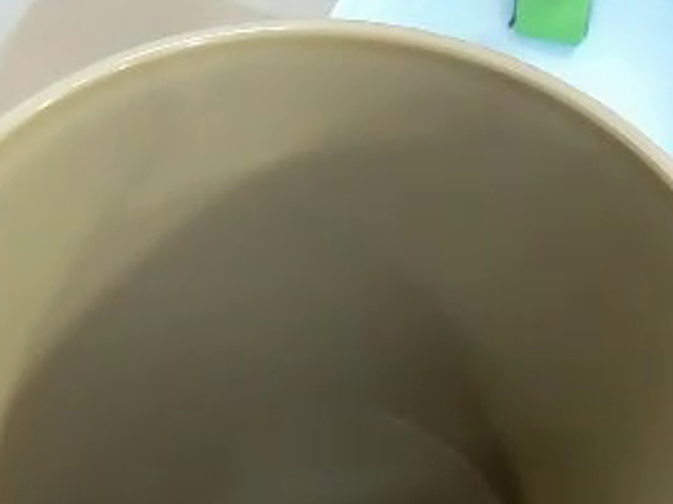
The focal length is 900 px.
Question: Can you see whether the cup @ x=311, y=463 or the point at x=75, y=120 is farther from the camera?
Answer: The cup @ x=311, y=463 is farther.

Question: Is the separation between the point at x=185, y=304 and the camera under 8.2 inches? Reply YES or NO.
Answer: YES

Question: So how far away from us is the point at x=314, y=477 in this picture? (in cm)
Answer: Depth: 15.8 centimetres.

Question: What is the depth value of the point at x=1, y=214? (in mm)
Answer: Somewhere near 100 millimetres.

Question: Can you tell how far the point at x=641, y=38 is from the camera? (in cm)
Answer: I'd estimate 25.2 centimetres.

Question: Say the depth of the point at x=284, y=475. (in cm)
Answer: Depth: 15.7 centimetres.

